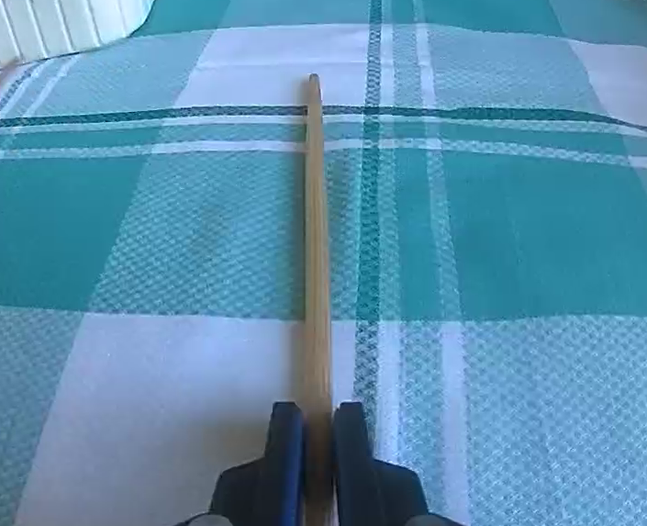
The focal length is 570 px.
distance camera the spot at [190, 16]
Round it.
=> 28 cm.
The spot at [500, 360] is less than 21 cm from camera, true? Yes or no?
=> Yes.
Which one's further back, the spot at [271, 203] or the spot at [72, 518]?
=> The spot at [271, 203].
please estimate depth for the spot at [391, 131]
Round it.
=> 20 cm.
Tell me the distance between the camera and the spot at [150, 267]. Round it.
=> 16 cm.
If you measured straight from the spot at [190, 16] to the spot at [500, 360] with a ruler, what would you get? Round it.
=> 24 cm.
